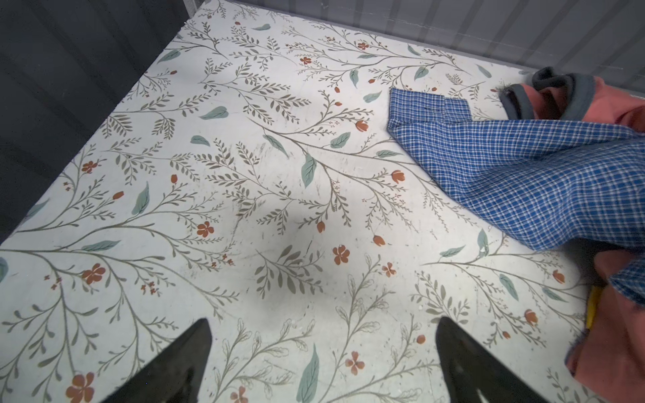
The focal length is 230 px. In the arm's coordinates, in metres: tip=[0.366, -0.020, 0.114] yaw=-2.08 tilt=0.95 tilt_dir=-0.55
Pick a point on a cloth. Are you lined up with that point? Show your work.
Cloth: pixel (549, 178)
Where the gripper would land if it went straight down: (312, 330)
Error right in the picture ≈ 0.208 m
Error up in the picture ≈ 0.110 m
Picture right, in the arm's axes = (cos(yaw), sin(yaw)) = (cos(-2.08), sin(-2.08)) = (-0.487, -0.873)
Picture up, in the arm's axes = (-sin(yaw), cos(yaw)) = (0.873, -0.487)
Move = error right * picture right + error up * picture up = 0.208 * (-0.487, -0.873) + 0.110 * (0.873, -0.487) = (-0.005, -0.235) m
Target = tip + move = (0.366, -0.020) + (-0.005, -0.235) = (0.361, -0.255) m
Length of the move = sqrt((-0.005)^2 + (-0.235)^2) = 0.235 m
Lined up (within 0.02 m)? 0.235 >= 0.02, so no
